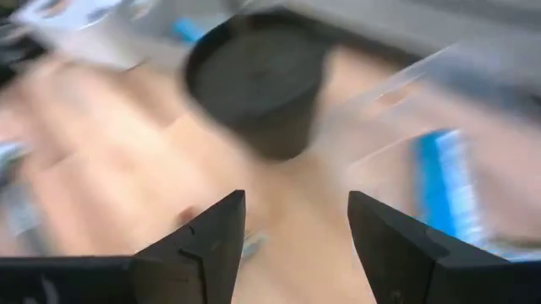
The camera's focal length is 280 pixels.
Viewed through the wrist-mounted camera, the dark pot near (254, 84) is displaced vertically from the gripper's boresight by 0.030 m up.
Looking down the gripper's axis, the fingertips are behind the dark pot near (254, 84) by 0.129 m.
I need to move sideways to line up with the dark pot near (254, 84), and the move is 0.024 m to the left.
